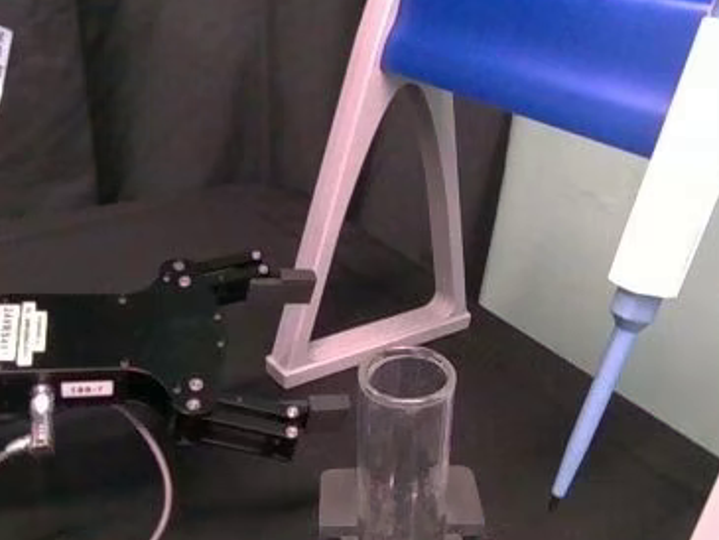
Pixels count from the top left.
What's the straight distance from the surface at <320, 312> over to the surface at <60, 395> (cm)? 30.7cm
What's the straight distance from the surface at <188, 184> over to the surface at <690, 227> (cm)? 62.6cm
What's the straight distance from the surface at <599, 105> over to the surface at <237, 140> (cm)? 54.4cm
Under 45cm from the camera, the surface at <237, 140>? No
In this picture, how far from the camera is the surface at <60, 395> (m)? 0.327m
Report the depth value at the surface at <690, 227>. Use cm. 28.8cm
